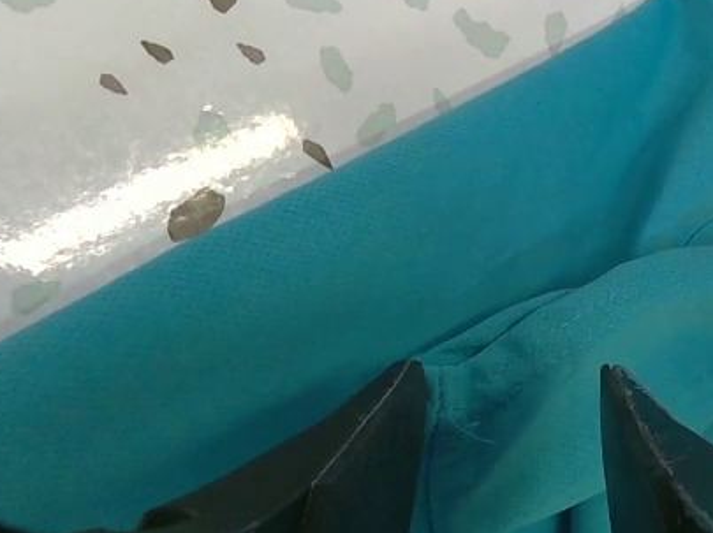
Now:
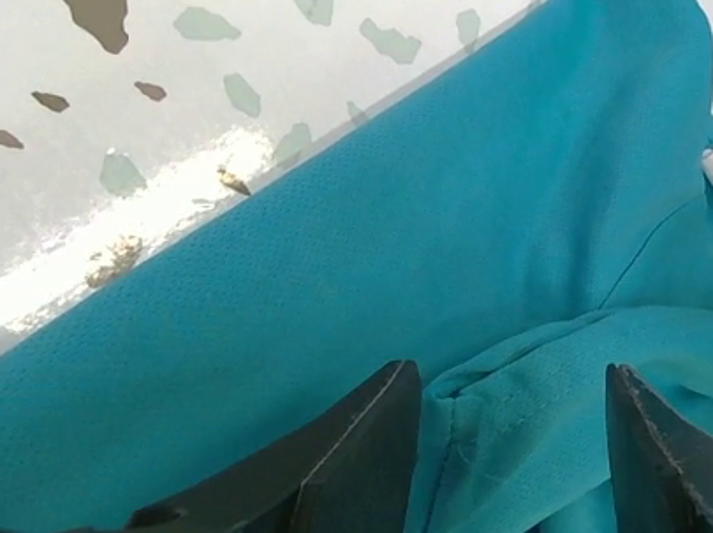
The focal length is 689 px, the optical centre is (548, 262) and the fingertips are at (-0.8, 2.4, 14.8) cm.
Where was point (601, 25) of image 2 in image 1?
[680, 36]
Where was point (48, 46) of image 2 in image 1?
out of view
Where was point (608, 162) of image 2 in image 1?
[668, 172]
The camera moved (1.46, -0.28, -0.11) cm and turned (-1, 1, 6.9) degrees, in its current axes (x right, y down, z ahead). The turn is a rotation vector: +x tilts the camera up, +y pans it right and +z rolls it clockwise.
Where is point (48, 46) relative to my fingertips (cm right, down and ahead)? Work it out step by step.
Match in image 1: out of view, so can't triangulate
Depth ~ 14.5 cm
Right of the camera ~ -10.7 cm
Down from the camera ~ -4.6 cm
From the fingertips = (right, down, depth) - fingertips = (-10.7, -4.6, 14.5) - (-0.8, 2.4, 14.8) = (-9.9, -7.0, -0.3) cm
If I closed now, would that point be between the fingertips? no
